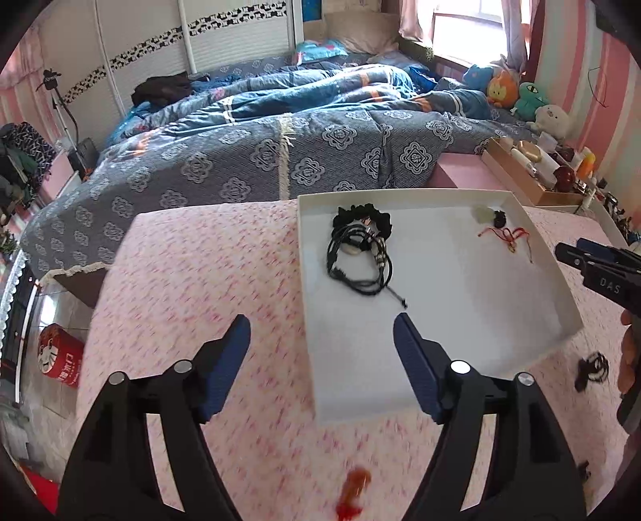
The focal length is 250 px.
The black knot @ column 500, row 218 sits 28 centimeters from the camera.
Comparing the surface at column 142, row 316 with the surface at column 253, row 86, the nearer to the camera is the surface at column 142, row 316.
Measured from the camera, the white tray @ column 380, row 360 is 20 centimeters away.
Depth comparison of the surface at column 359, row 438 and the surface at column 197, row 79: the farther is the surface at column 197, row 79.
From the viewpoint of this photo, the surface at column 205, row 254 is 28 centimeters away.
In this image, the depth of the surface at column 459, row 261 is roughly 26 centimeters.
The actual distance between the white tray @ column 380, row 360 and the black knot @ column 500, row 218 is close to 26 centimeters.
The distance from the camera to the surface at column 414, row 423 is 16 centimeters.
